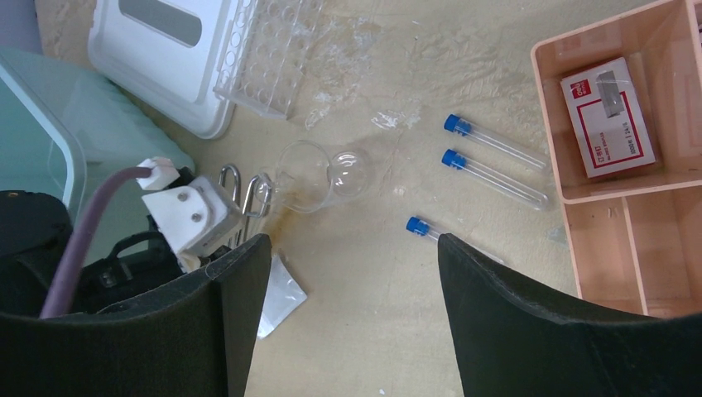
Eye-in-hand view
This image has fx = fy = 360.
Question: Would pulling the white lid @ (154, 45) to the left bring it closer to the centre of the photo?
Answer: no

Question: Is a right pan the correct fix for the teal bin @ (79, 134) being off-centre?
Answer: no

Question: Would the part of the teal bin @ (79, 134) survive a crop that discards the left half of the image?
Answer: no

